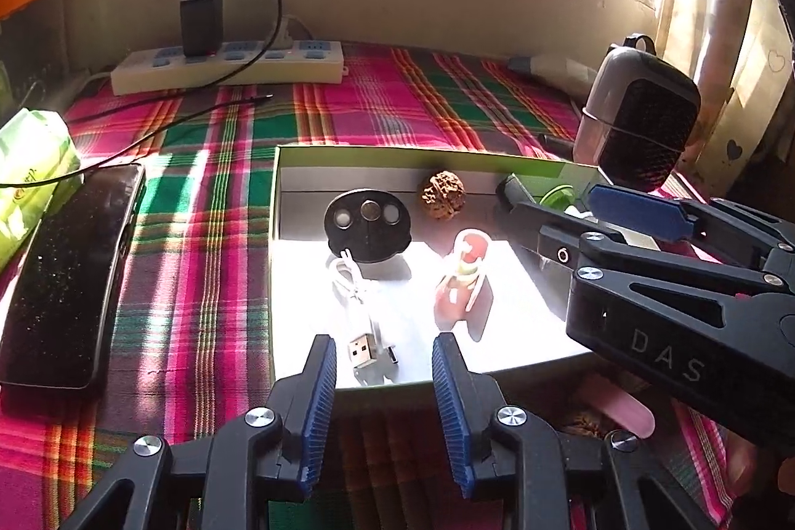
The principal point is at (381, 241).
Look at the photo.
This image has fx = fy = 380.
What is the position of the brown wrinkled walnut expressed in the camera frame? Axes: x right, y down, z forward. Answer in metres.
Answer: 0.036, -0.031, 0.221
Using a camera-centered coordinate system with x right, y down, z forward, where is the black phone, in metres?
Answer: -0.171, 0.014, 0.156
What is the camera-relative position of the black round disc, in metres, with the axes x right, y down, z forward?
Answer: -0.009, -0.013, 0.203
